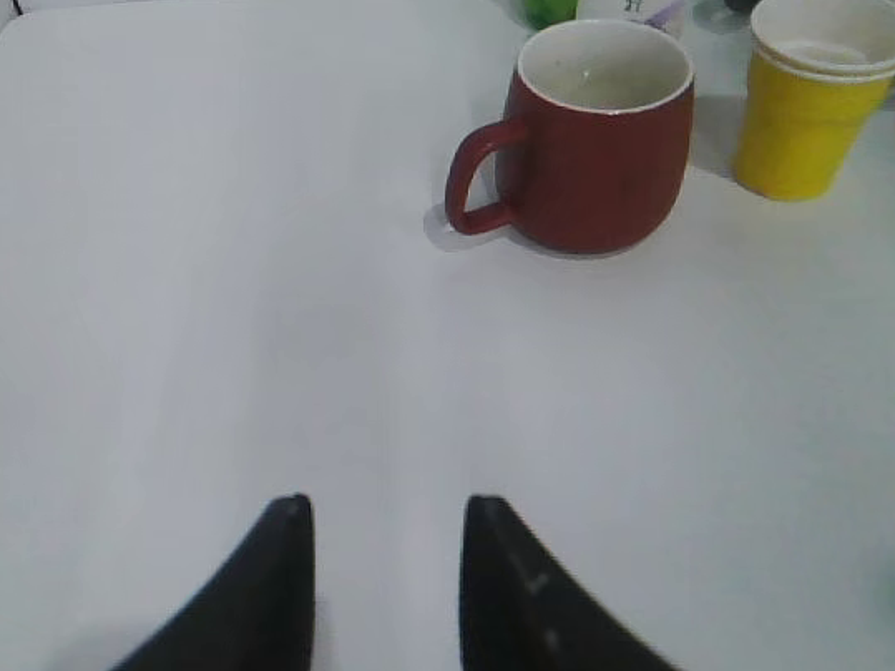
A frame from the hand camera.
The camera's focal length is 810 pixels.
The gripper must shift which way to line up with the red cup, left or right?
A) right
B) left
A
